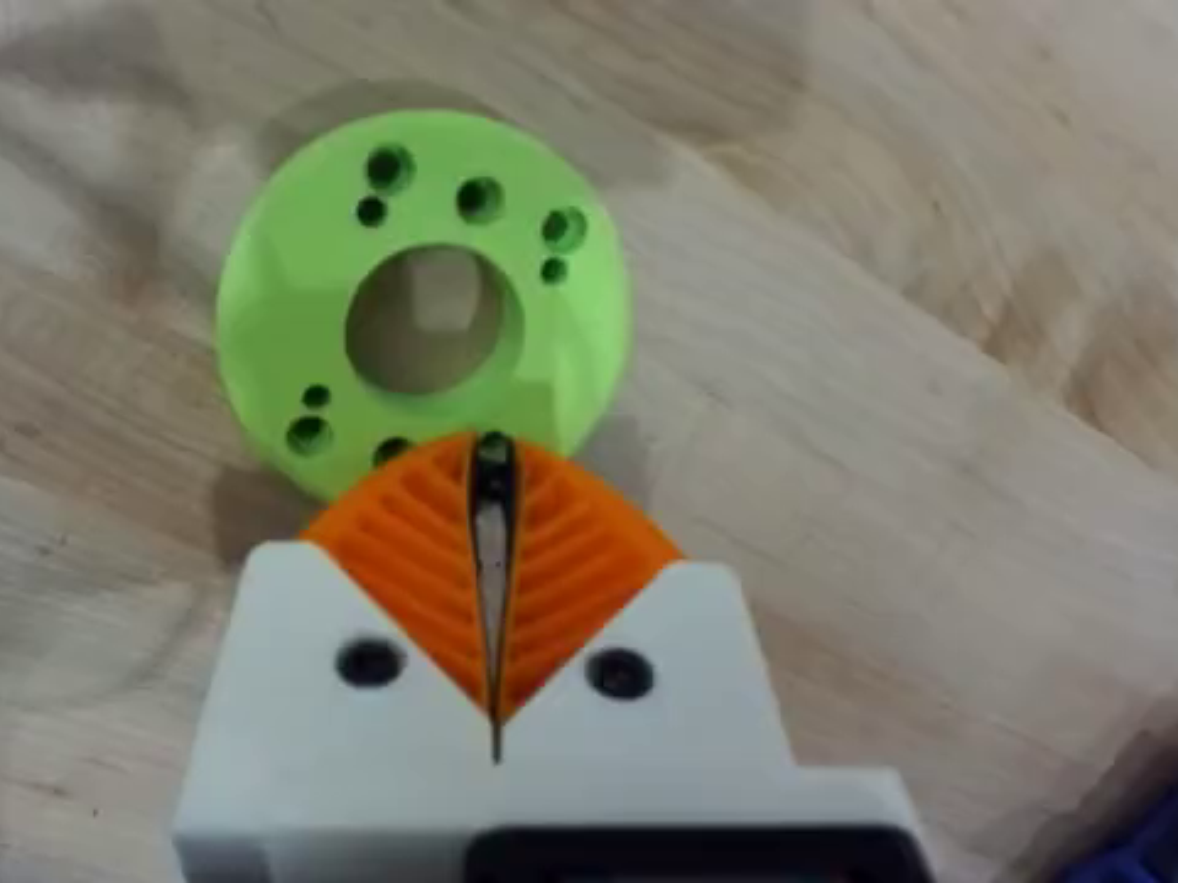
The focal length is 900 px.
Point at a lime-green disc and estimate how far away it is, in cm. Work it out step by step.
Location: (415, 182)
Edges: (216, 332), (622, 257)
Apparent size = √((622 − 216)² + (332 − 257)²) = 413 px
Actual size ≈ 9.1 cm
Depth = focal length × actual size / apparent size = 900 × 9.1 / 413 = 19.8 cm
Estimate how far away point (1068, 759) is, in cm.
31.1
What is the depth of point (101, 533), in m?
0.209
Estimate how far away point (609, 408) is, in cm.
22.9
